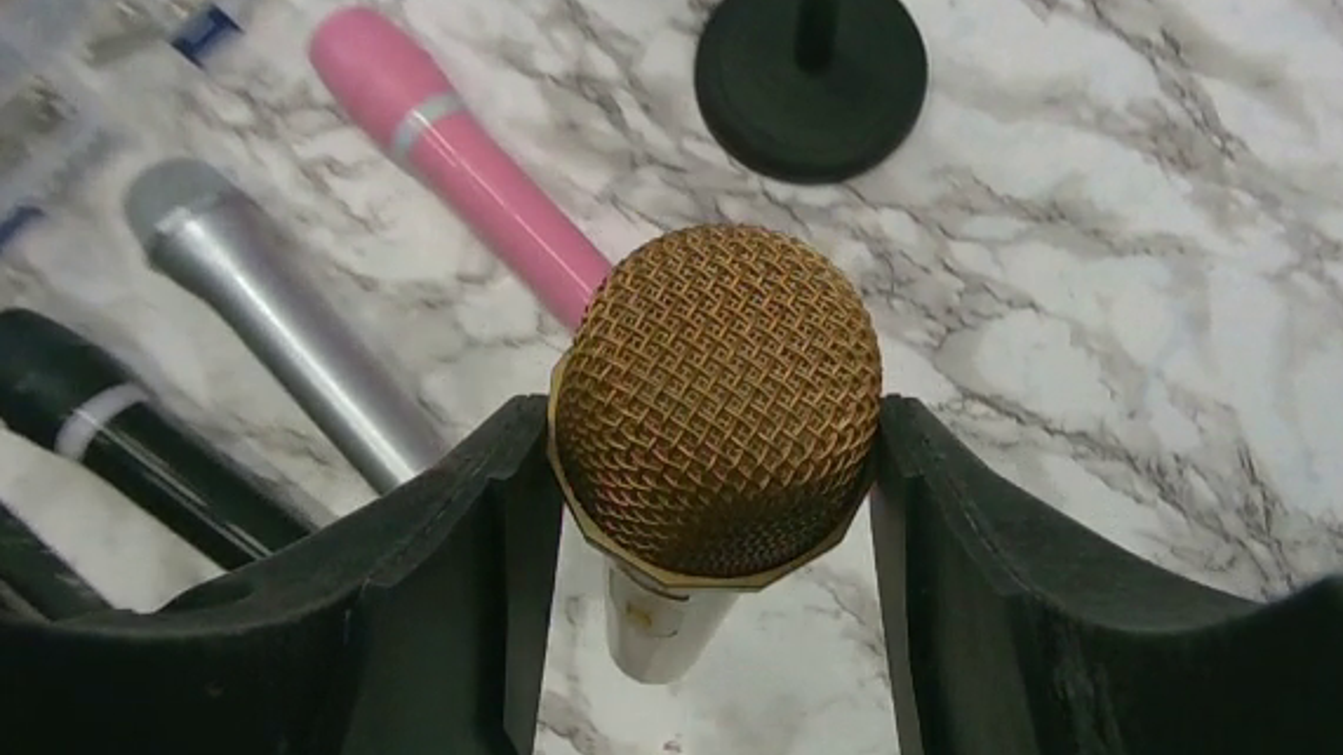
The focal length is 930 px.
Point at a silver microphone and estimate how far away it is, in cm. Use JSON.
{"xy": [205, 236], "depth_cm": 37.7}
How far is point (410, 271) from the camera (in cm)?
42.0
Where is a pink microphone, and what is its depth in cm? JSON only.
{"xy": [393, 90], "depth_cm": 39.5}
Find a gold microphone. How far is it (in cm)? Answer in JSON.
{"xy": [718, 382], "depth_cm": 11.5}
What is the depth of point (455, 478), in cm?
10.3
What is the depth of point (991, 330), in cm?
41.8
